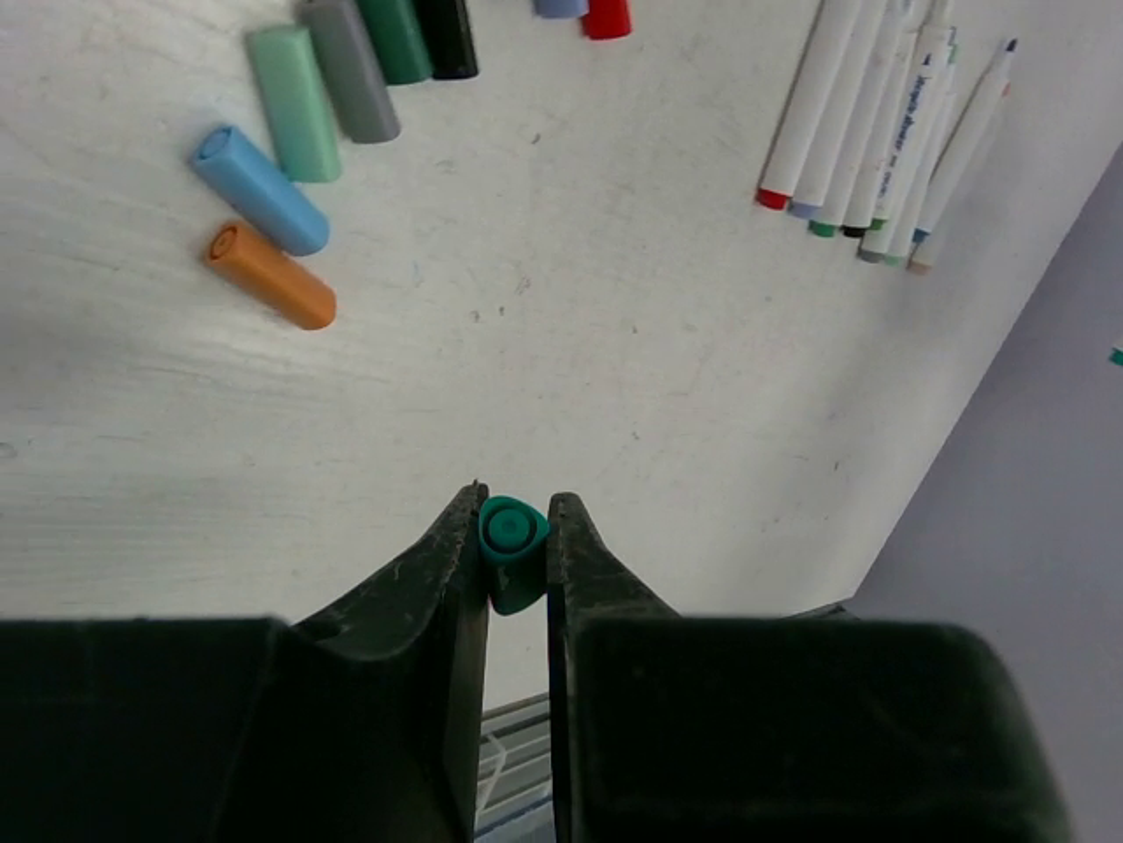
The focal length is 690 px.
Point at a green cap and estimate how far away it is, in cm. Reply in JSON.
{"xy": [513, 527], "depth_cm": 12.0}
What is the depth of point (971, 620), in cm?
73.5
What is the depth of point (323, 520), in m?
0.216
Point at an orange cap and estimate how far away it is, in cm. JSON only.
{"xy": [239, 253], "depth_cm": 15.1}
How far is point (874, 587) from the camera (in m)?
0.799
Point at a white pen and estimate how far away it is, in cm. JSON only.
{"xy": [992, 88], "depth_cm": 37.7}
